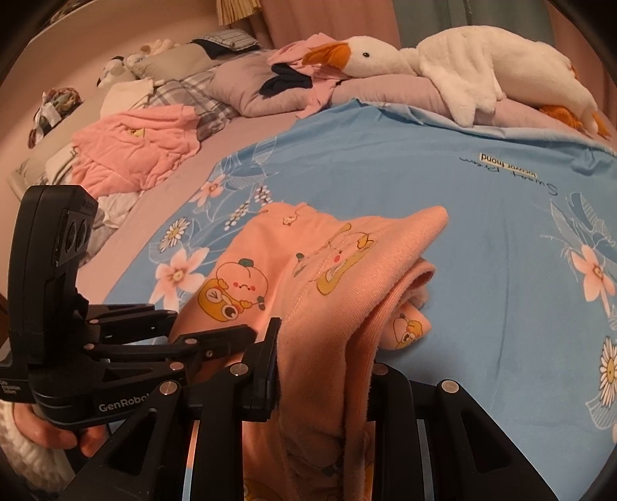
How much distance separates the camera from the point at <187, 167>? Measure in cm. No need to be exact.
54 cm
How much distance separates the camera from the point at <450, 168>? Measure in cm. No need to be exact.
27 cm
How much distance separates the camera from the point at <167, 221>? Measure in cm. No need to be exact.
37 cm
How much distance separates the camera from the point at <433, 340>? Measure in cm. No need to be exact.
15 cm
How much distance separates the camera from the point at <145, 355>? Measure in cm. No need to be exact.
9 cm
How much distance separates the camera from the point at <458, 324>? Measure in cm. No need to be exact.
15 cm
Could you estimate how far the point at <460, 321> is from the camera? Measure in cm. No need to be exact.
15 cm
